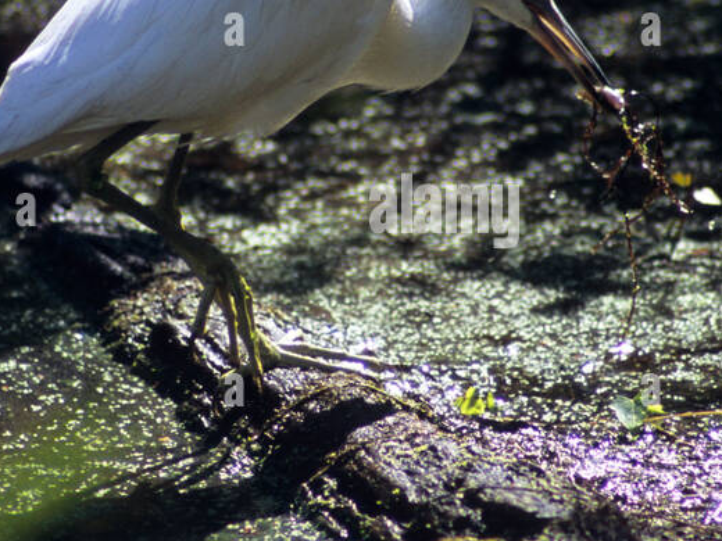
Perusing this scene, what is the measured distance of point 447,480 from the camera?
11.4ft

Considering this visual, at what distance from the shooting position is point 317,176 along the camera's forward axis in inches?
205

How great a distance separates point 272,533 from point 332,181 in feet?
5.85

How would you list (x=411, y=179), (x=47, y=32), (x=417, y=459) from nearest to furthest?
(x=417, y=459)
(x=47, y=32)
(x=411, y=179)

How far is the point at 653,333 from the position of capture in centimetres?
435

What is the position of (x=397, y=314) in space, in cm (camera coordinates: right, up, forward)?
(10, -12, 452)

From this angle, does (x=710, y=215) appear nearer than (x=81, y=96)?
No

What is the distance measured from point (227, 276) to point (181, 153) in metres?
0.42

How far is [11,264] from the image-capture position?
4727mm

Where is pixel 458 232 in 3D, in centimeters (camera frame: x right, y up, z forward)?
(30, 12, 488)

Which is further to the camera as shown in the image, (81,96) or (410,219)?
(410,219)

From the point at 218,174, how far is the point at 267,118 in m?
0.89

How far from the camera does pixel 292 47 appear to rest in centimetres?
420

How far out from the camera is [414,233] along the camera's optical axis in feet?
16.0

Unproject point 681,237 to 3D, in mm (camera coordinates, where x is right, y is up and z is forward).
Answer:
(965, 98, 4812)

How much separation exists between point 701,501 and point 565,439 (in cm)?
39

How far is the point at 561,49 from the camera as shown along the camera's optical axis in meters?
4.74

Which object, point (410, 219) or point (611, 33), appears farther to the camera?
point (611, 33)

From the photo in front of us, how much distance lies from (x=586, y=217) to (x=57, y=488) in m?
1.92

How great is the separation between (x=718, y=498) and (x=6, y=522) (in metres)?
1.62

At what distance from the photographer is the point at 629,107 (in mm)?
4857

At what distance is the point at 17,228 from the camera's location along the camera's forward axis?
4.83 metres

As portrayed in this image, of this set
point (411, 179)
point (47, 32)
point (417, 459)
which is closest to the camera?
point (417, 459)
